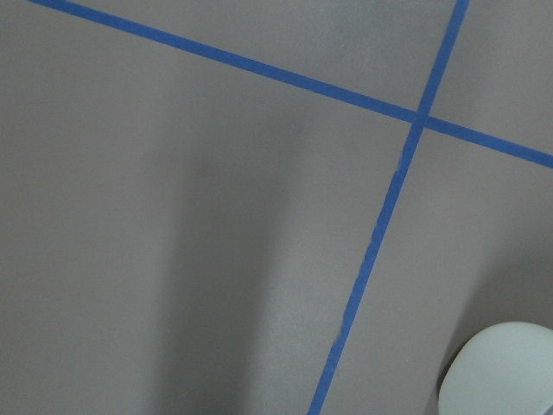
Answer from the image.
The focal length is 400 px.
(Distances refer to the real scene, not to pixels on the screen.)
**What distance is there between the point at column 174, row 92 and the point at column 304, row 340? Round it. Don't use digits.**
Twenty-four centimetres

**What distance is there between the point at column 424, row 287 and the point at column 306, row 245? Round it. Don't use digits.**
Eleven centimetres

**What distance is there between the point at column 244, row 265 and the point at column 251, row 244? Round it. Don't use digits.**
Two centimetres

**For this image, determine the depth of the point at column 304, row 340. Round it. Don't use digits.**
Thirty-five centimetres

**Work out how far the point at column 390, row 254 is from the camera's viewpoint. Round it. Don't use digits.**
Thirty-four centimetres

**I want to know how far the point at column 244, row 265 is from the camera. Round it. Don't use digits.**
Thirty-five centimetres

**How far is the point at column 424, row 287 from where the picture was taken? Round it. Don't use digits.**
Thirty-four centimetres

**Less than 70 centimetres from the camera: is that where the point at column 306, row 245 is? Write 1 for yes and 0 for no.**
1

